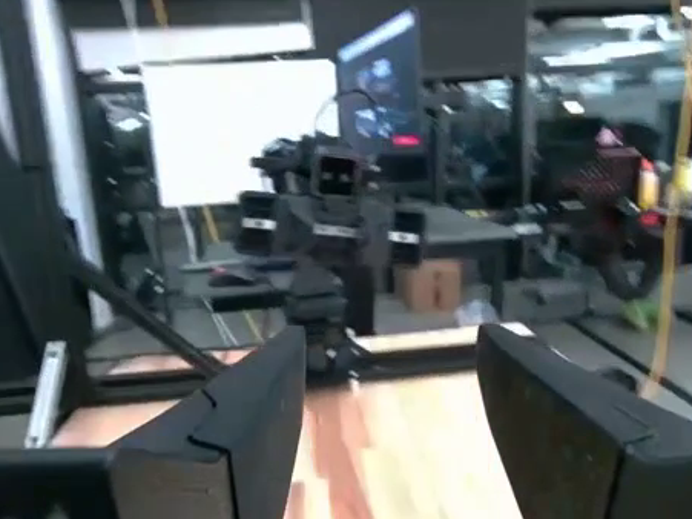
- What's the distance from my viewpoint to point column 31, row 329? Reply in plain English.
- The range from the camera to point column 31, row 329 is 286.2 centimeters.
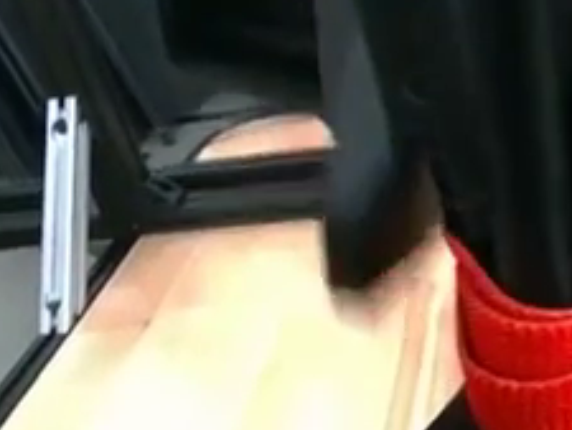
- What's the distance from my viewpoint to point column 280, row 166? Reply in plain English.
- The range from the camera to point column 280, row 166 is 61.1 centimeters.
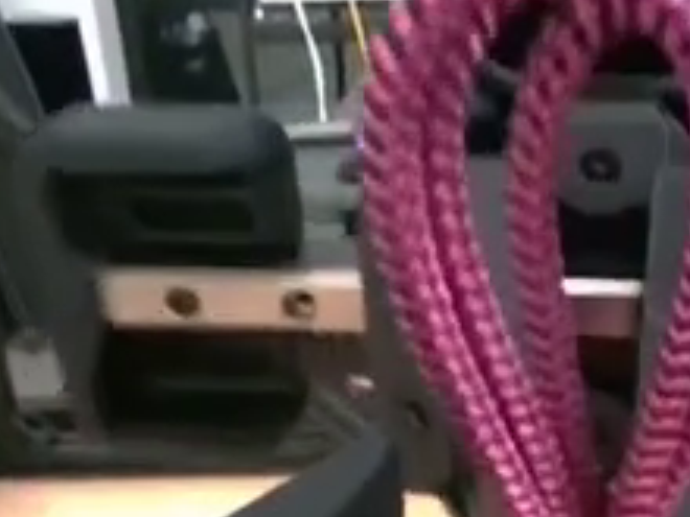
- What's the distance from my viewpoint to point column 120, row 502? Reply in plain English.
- The range from the camera to point column 120, row 502 is 58.5 centimeters.
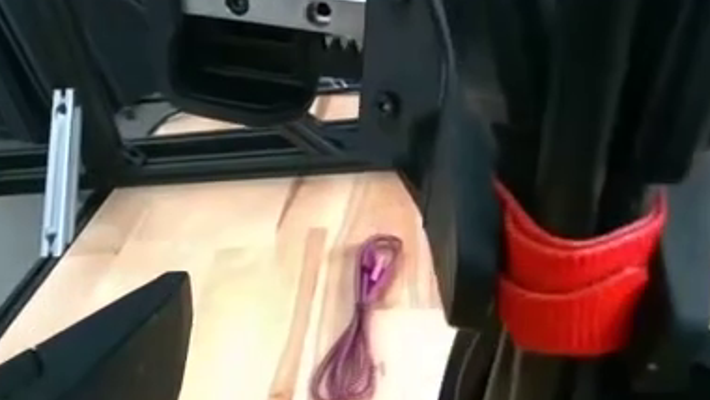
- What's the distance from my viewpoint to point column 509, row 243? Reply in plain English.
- The range from the camera to point column 509, row 243 is 7.0 centimeters.
